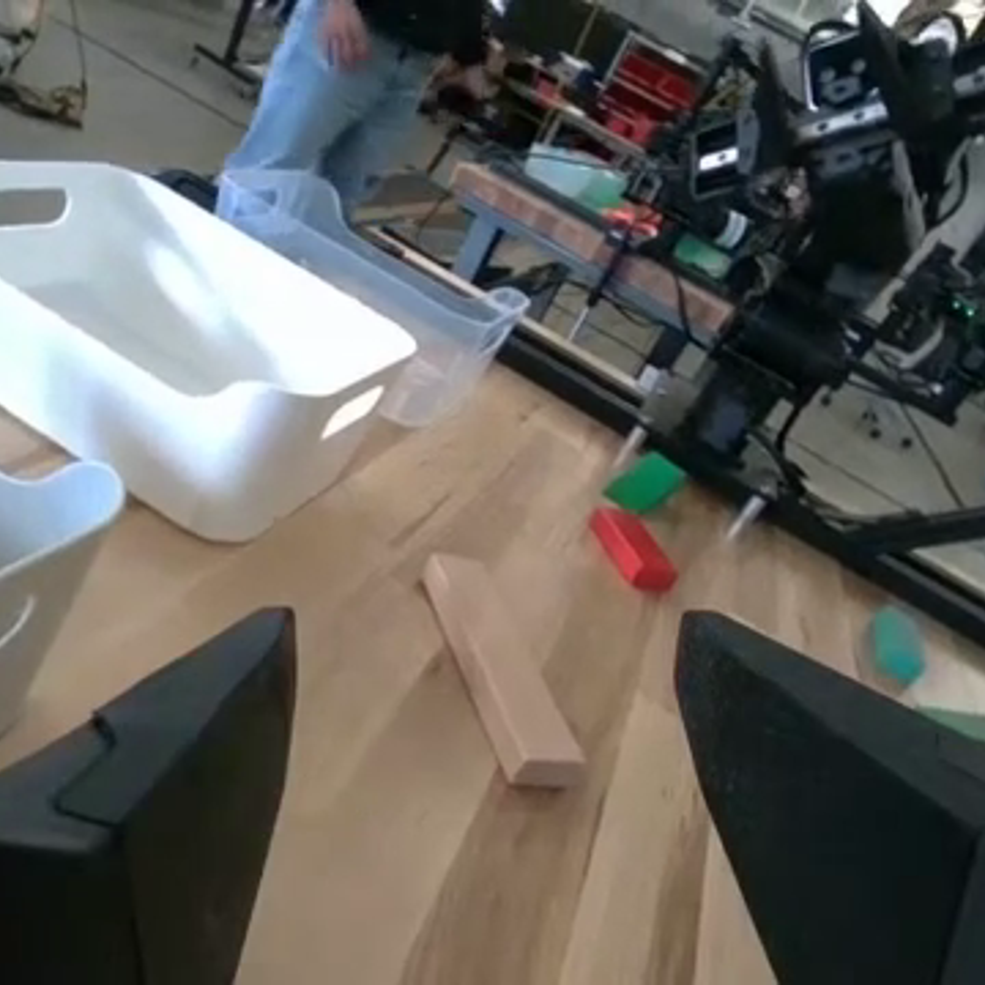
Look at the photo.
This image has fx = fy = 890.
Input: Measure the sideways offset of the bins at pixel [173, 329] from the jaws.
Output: Left by 14.7 centimeters
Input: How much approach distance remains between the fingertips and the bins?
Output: 39.0 centimeters
